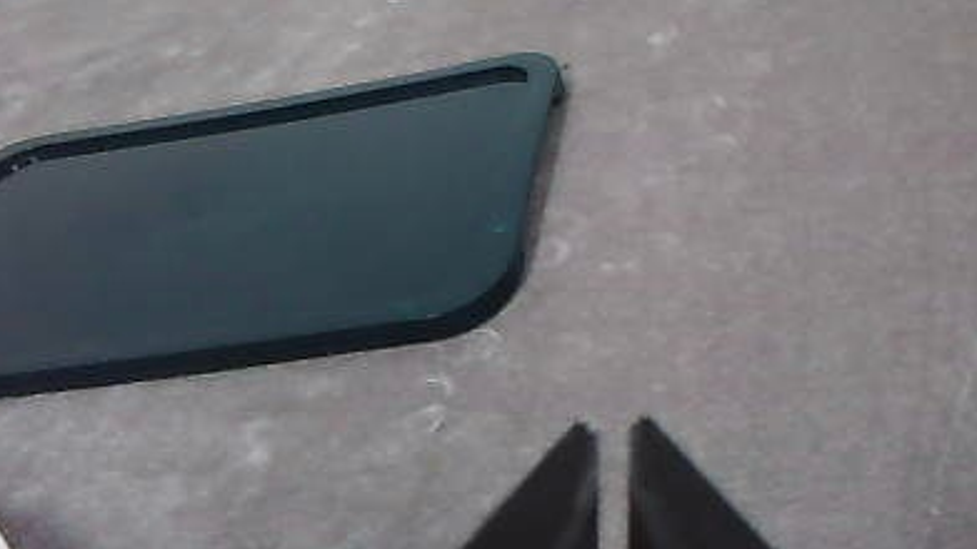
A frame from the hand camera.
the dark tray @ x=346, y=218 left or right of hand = left
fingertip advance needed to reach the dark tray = 258 millimetres
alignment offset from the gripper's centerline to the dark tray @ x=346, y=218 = 91 millimetres left, then 79 millimetres down
